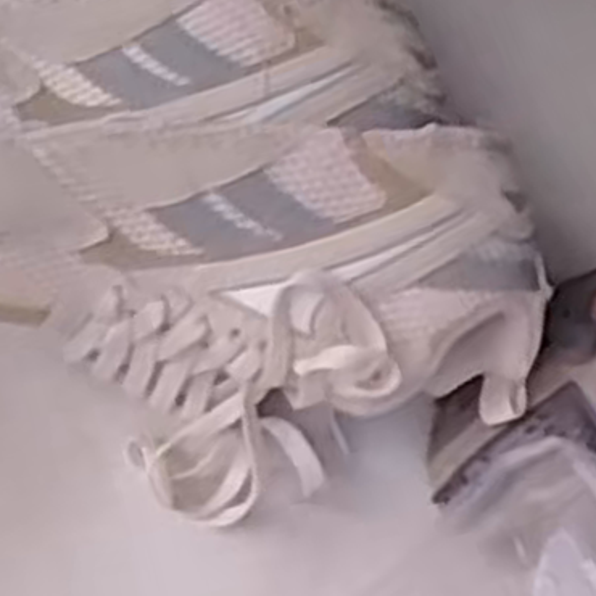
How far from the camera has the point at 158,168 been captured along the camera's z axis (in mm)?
391

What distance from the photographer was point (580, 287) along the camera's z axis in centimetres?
49.9

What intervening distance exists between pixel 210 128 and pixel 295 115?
0.094 ft

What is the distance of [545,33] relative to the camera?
23.49 inches

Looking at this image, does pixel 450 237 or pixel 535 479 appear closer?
pixel 450 237

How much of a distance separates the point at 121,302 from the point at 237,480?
101mm

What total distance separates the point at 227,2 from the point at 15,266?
112 mm

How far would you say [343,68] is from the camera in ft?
1.34

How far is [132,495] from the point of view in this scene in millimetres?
476

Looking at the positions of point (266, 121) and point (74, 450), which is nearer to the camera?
point (266, 121)

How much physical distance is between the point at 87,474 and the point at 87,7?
0.18 m

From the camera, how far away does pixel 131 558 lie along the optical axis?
0.47 m

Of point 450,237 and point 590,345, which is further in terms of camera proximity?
point 590,345

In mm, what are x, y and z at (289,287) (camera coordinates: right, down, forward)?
(-3, -4, 401)

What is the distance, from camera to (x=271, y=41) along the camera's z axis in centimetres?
40.7

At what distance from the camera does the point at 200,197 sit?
1.298 ft

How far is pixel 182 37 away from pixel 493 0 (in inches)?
9.58

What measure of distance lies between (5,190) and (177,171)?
5.5cm

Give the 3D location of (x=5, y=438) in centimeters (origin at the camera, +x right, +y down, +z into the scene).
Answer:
(-11.4, 5.5, 48.6)

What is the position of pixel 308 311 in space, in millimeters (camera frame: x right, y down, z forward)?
(3, 4, 407)

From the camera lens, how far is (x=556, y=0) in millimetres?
602
